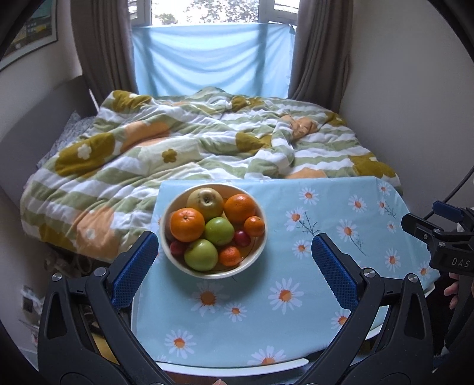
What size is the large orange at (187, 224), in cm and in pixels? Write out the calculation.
Actual span ≈ 5.6 cm
Opposite edges: (187, 207), (187, 242)
Span in the image = 242 - 207 = 35 px
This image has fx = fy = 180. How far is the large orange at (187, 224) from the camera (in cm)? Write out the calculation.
Distance = focal length · actual span / span in the image = 180 · 5.6 / 35 = 28.8 cm
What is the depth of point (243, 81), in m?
1.371
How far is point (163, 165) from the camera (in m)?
0.718
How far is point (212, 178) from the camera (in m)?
0.643
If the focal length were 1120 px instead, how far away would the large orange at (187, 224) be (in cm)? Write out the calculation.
Distance = focal length · actual span / span in the image = 1120 · 5.6 / 35 = 179.2 cm
